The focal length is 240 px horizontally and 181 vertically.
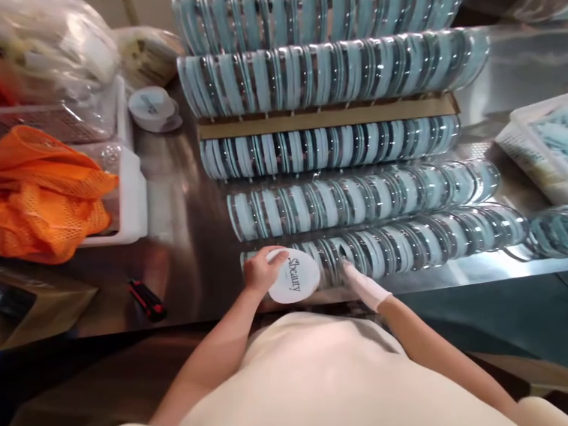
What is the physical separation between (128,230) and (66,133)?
316 millimetres

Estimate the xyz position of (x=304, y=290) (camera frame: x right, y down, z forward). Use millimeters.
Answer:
(45, 222, 492)

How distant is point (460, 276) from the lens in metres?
0.620

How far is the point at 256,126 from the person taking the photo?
628 millimetres

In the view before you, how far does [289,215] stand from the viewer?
565 mm

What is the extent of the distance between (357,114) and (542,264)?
72.8cm

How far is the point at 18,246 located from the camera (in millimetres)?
447

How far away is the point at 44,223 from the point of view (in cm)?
46.4

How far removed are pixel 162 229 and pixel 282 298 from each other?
46.1 cm

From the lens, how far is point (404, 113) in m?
0.637

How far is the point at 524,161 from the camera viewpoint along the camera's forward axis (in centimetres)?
68.9

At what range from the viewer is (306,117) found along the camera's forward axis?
634 millimetres

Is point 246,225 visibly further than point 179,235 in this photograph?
No

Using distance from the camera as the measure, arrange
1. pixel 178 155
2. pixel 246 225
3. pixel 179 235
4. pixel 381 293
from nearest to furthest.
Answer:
pixel 381 293
pixel 246 225
pixel 179 235
pixel 178 155

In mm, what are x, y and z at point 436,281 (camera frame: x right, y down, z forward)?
(414, 247, 616)

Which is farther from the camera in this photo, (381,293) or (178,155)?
(178,155)

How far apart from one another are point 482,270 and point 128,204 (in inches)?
36.66

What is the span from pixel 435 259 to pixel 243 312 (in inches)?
17.51

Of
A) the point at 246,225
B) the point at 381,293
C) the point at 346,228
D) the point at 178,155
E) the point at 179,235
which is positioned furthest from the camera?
the point at 178,155

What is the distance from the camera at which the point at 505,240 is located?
53.8cm

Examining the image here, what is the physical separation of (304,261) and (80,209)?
519 millimetres

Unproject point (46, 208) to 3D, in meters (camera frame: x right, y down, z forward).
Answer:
(-0.470, -0.009, 0.484)

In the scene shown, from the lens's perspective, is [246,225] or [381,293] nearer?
[381,293]
